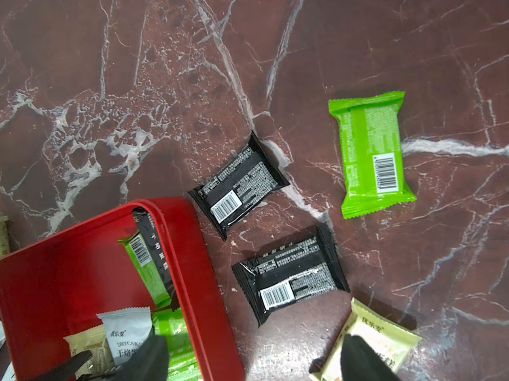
Q1. The cream packet at (390,339) — how far ahead of the fingertips along the approach axis?
A1. 76mm

Q2. Estimate depth: the white packet at (128,323).
A2. 252mm

Q3. Compute the distance from the fingertips to the red storage tray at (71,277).
A3. 284mm

Q4. Which way should you move, and how far in each direction, so you point directly at the green packet at (376,186)?
A4. 93mm right, then 0mm up

Q5. The green packet at (376,186): how far in front of the fingers, along the direction the hand points?
A5. 125mm

